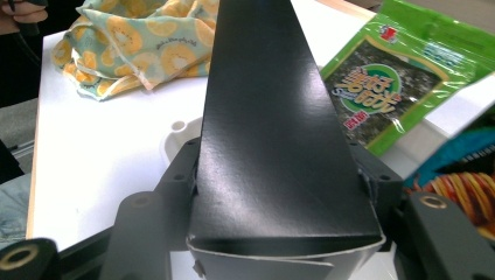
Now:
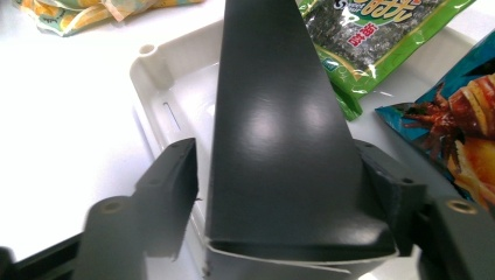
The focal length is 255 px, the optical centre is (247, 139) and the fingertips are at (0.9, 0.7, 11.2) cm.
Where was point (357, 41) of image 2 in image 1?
[352, 125]
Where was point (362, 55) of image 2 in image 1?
[356, 137]
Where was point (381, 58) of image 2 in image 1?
[371, 142]
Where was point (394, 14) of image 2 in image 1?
[380, 106]
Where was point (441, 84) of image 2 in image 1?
[417, 174]
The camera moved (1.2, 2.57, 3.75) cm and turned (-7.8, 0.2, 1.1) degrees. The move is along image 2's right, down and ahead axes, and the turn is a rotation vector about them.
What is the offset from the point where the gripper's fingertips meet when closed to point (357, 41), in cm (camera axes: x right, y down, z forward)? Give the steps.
Match in image 1: (352, 125)
Lens distortion: small
Without the rotation = (352, 125) rotated by (7.8, -0.2, -1.1) degrees = (352, 88)
Disparity in y = 88 - 41 = 47 px
Pixels from centre = 88 - 139 = -51 px
Depth = (focal length * move down - pixels from centre * move ahead) / disparity = (255 * 2.57 - (-51) * 3.75) / 47 = (655.35 - (-191.25)) / 47 = 846.6 / 47 = 18.0 cm
Right of the camera ~ 7.9 cm
Down from the camera ~ -7.0 cm
From the fingertips = (right, down, depth) - fingertips = (7.9, -7.0, 18.0) - (0.9, 0.7, 11.2) = (7.0, -7.7, 6.8) cm
Would closing now pinch that exact spot? no
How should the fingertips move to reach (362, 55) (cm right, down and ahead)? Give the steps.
Match in image 1: (356, 137)
Lens distortion: small
Without the rotation = (356, 137) rotated by (7.8, -0.2, -1.1) degrees = (356, 100)
Disparity in y = 100 - 55 = 45 px
Pixels from centre = 100 - 139 = -39 px
Depth = (focal length * move down - pixels from centre * move ahead) / disparity = (255 * 2.57 - (-39) * 3.75) / 45 = (655.35 - (-146.25)) / 45 = 801.6 / 45 = 17.8 cm
Right of the camera = (x - centre x) * depth / focal length = (362 - 247) * 17.8 / 255 = 8.0 cm
Down from the camera = (y - centre y) * depth / focal length = (55 - 139) * 17.8 / 255 = -5.9 cm
From the fingertips = (right, down, depth) - fingertips = (8.0, -5.9, 17.8) - (0.9, 0.7, 11.2) = (7.1, -6.6, 6.6) cm
Would closing now pinch that exact spot? no
